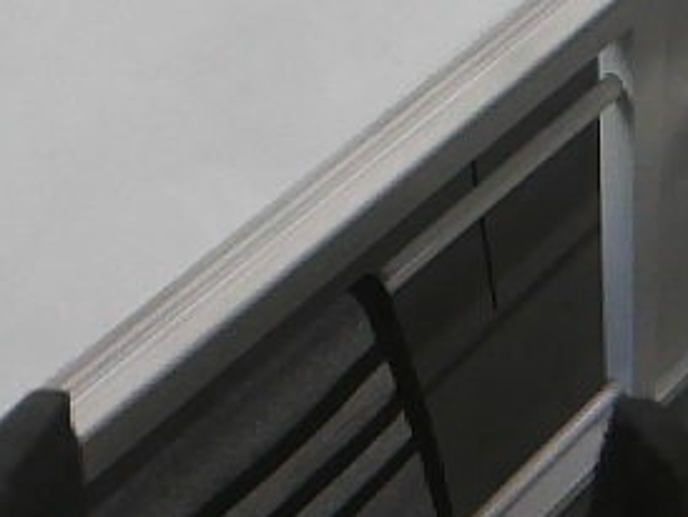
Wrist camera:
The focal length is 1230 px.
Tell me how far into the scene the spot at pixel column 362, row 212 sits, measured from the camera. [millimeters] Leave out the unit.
359
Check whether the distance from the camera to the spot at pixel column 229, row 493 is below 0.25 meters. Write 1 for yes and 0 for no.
0
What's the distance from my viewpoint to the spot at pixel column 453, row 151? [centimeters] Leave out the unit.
38.3
